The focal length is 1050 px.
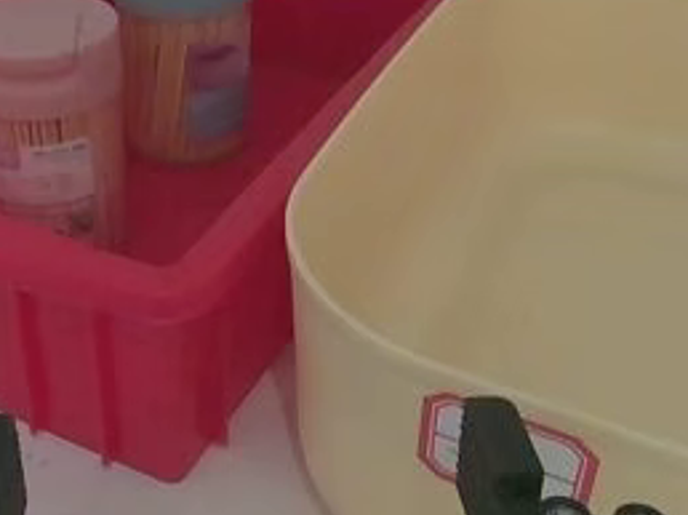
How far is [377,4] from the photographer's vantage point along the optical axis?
0.410 metres

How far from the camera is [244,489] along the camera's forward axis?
0.877 feet

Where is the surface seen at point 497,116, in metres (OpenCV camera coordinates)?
(0.055, -0.052, 0.394)

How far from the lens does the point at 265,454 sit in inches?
10.89

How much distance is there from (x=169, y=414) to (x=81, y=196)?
0.288 ft

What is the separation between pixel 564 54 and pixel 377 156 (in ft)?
0.441

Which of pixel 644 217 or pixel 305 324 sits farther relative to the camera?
pixel 644 217

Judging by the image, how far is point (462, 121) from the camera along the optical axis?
1.217 ft

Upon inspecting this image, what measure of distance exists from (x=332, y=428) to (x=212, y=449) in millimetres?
58

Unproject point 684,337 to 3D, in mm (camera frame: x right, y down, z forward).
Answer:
(100, 23, 328)

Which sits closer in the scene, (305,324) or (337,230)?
(305,324)

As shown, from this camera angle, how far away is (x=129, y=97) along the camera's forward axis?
0.370 m

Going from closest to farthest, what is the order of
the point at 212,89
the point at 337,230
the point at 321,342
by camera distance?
the point at 321,342 < the point at 337,230 < the point at 212,89

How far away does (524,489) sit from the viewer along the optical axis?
16.3 cm

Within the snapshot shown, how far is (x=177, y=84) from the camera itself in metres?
0.359

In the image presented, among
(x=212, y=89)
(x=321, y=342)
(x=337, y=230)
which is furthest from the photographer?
(x=212, y=89)

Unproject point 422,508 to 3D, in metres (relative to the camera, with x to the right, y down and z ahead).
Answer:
(0.016, 0.052, 0.224)

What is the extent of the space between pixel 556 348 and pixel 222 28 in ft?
0.492

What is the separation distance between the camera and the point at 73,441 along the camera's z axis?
274mm

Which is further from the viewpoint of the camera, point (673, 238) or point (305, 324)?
point (673, 238)

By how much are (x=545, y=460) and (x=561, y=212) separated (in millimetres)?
190

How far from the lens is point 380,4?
410mm
